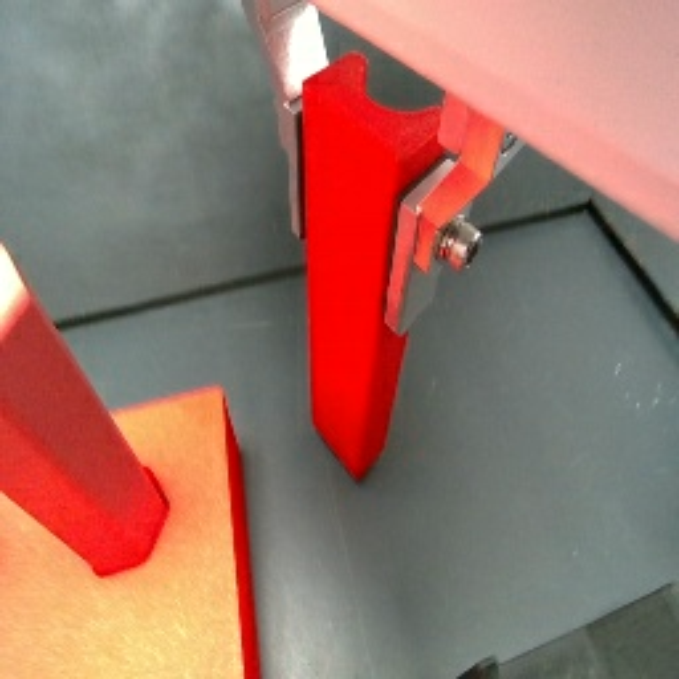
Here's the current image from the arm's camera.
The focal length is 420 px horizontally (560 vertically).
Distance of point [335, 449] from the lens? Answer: Point [335, 449] sits about 0.223m away.
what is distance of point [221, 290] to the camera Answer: Somewhere near 0.296m.
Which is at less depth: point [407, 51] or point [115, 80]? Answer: Point [407, 51] is closer.
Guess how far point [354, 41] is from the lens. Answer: It's about 0.285m away.
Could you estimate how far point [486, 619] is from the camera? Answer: The camera is 0.199m from point [486, 619].
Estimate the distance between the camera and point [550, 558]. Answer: 0.212m or so.
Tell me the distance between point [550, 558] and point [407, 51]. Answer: ~0.211m
